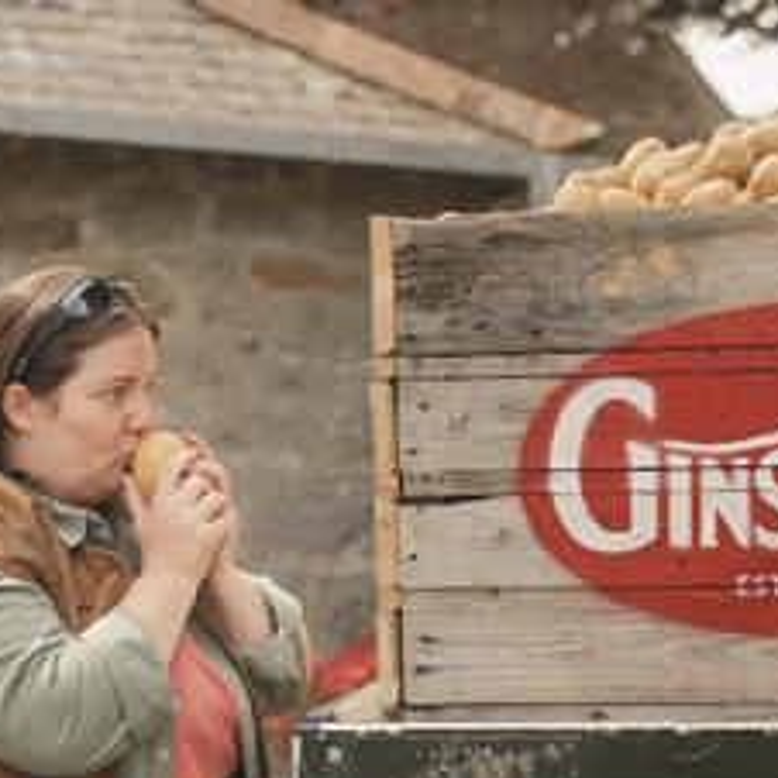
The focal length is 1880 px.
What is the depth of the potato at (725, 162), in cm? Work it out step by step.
Edge pixels: (698, 161), (755, 161)
True size: about 7.3 cm
Size in pixels = 755 - 698 = 57 px
Distance = focal length * true size / size in pixels = 1880 * 7.3 / 57 = 240.8 cm
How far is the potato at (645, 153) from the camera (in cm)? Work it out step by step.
Edge pixels: (618, 168), (662, 140)
True size: about 7.2 cm
Size in pixels = sqrt((662 - 618)^2 + (168 - 140)^2) = 52 px
Distance = focal length * true size / size in pixels = 1880 * 7.2 / 52 = 260.3 cm
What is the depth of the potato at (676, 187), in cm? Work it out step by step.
Edge pixels: (659, 183), (699, 183)
True size: about 5.1 cm
Size in pixels = 699 - 659 = 40 px
Distance = focal length * true size / size in pixels = 1880 * 5.1 / 40 = 239.7 cm
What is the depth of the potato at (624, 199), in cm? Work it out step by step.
Edge pixels: (598, 201), (651, 201)
True size: about 6.5 cm
Size in pixels = 651 - 598 = 53 px
Distance = focal length * true size / size in pixels = 1880 * 6.5 / 53 = 230.6 cm
